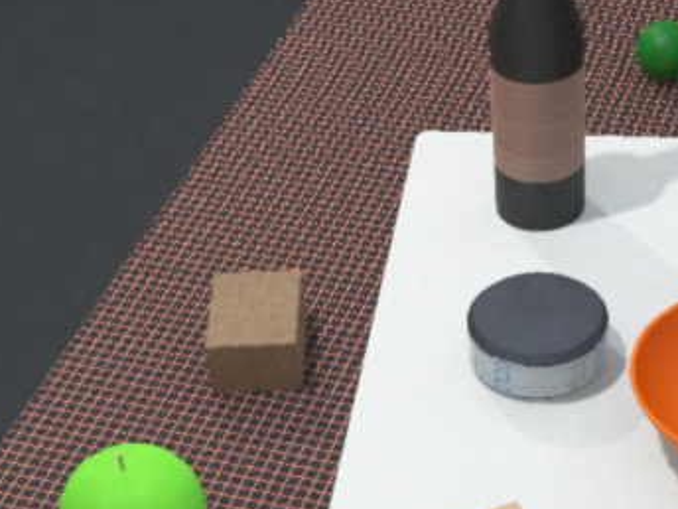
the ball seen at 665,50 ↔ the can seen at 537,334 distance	1 foot
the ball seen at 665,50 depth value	4 feet
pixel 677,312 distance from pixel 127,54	6 feet
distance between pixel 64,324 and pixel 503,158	4 feet
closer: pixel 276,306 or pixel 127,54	pixel 276,306
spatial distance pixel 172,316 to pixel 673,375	1 foot
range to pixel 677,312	4 feet
